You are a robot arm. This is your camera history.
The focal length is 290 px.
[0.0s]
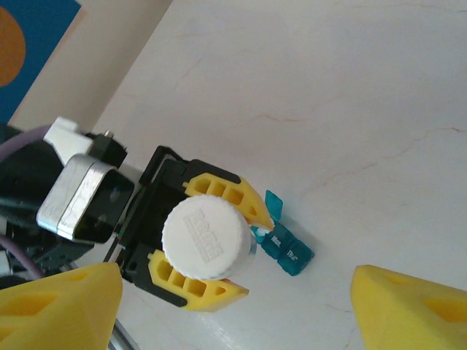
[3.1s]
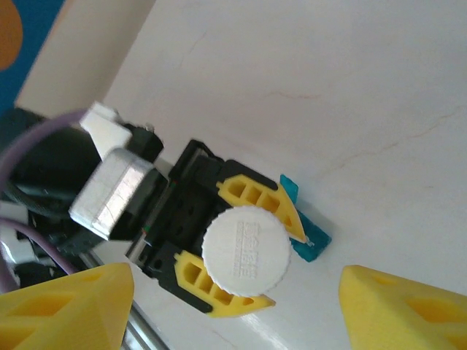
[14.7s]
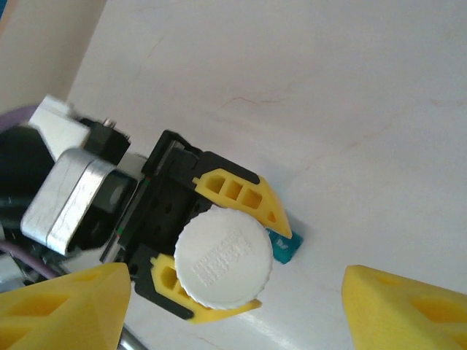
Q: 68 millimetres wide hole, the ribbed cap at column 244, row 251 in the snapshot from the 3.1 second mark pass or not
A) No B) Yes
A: B
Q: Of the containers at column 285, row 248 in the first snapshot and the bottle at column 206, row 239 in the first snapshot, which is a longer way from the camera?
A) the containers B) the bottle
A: A
